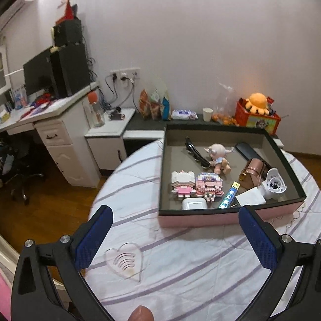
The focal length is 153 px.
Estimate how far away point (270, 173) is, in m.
0.259
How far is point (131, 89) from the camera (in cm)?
108.0
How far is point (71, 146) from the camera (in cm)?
82.7
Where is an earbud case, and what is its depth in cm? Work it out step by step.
Pixel: (194, 204)
Edge pixels: (181, 204), (206, 202)
Apparent span = sqrt((206 - 181)**2 + (204 - 202)**2) = 25 px
Real span ~ 4.3 cm
Depth = focal length * real span / apparent span = 153 * 4.3 / 25 = 26.3 cm
